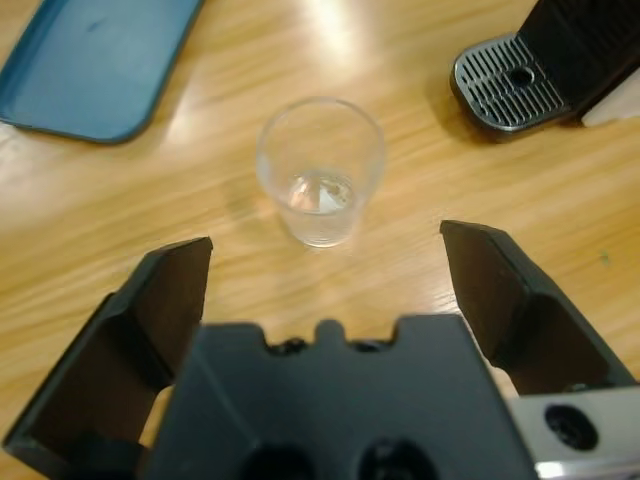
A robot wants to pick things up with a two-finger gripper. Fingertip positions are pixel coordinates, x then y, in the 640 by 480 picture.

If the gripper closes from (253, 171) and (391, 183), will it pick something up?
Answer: Yes

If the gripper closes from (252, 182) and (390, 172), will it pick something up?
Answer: Yes

